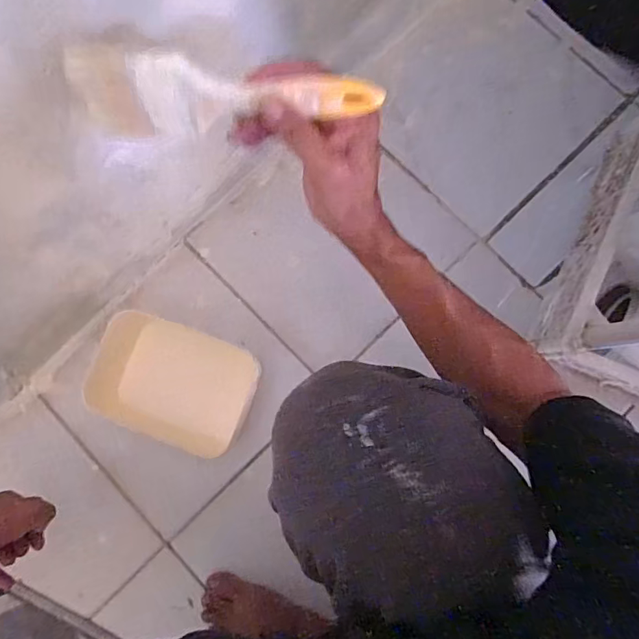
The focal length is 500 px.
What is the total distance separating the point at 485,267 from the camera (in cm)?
66.1

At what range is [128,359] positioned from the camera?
2.169 ft

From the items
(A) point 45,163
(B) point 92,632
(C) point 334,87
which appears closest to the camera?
(C) point 334,87

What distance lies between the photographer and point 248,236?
69.7 centimetres

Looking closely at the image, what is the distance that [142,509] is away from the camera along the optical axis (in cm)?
66.2

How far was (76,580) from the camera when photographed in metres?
0.652

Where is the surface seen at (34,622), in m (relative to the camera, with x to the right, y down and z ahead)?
(-0.363, 0.386, 0.638)

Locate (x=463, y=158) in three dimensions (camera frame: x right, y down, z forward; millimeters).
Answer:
(198, -222, 691)

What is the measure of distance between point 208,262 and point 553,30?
57.8 cm

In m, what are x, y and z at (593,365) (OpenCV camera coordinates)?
(0.259, 0.044, 0.473)

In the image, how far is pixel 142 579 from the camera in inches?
25.54

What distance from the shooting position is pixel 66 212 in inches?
19.91

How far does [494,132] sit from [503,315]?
0.834ft

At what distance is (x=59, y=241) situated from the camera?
533 mm

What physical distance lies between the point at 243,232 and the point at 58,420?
1.176 feet

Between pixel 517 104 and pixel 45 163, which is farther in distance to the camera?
pixel 517 104

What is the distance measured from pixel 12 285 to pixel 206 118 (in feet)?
1.083

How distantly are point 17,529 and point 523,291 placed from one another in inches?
25.14

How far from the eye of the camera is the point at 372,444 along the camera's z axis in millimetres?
265

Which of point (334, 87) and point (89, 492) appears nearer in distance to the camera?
point (334, 87)

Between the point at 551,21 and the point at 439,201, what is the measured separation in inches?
11.68

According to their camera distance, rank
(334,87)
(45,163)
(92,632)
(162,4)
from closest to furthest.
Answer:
1. (334,87)
2. (162,4)
3. (45,163)
4. (92,632)
